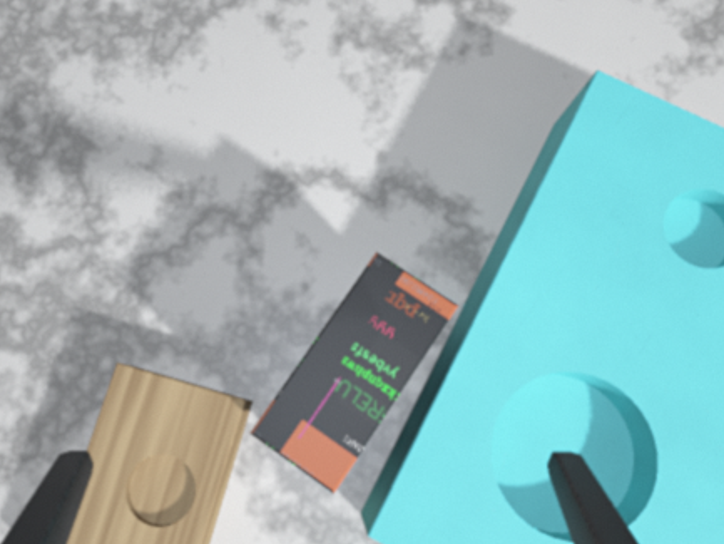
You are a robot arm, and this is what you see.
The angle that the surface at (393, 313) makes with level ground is 0 deg.
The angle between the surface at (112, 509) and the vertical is 90 deg.
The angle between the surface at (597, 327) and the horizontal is 0 deg.
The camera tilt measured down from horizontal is 75 deg.
